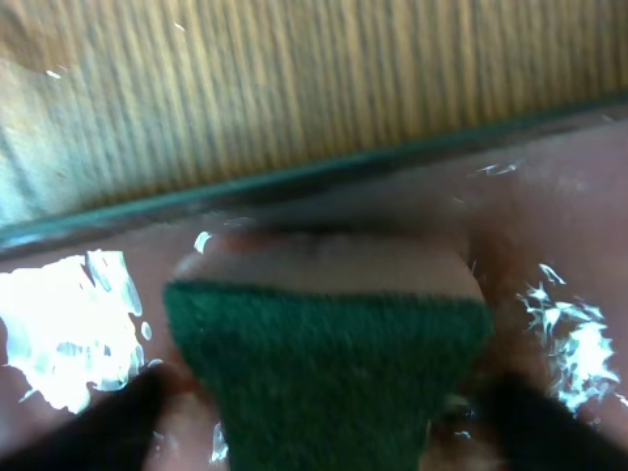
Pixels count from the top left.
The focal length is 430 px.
Q: Compute the depth of the green-faced sponge near column 329, row 353 in camera coordinates. Tell me briefly.
A: 6.8 centimetres.
Q: So how far away from us is pixel column 387, row 279 in this picture? Answer in a sentence.
A: The camera is 7.1 centimetres from pixel column 387, row 279.
Q: Work out how far the green-faced sponge near column 329, row 353 is from pixel column 523, row 203. Answer in a sentence.
A: They're about 4.8 centimetres apart.
Q: What's the camera's distance to pixel column 355, row 96? Tell me briefly.
A: 8.4 centimetres, roughly.
Q: Where along the depth axis is pixel column 317, row 441, counting from the camera? Answer in a sentence.
A: Its depth is about 7.4 centimetres.
Q: Find the depth of pixel column 523, row 203. Tell me briefly.
A: About 8.1 centimetres.
Q: How far is pixel column 206, row 241 from where the picture was taken? Answer in a sentence.
A: The depth is 9.0 centimetres.
